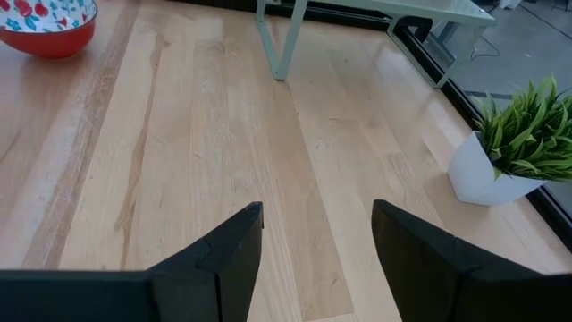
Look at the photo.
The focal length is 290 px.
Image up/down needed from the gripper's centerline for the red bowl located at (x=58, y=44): Up
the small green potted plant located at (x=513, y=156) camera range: 0.287 m
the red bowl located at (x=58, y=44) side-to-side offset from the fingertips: 0.280 m to the left
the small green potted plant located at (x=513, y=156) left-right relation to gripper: Right
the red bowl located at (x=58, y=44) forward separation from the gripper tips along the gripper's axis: 0.267 m
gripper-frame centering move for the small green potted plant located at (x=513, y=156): 0.217 m to the right, then 0.039 m down
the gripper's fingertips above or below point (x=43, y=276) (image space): Above
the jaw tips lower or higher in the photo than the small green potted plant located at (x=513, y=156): Lower
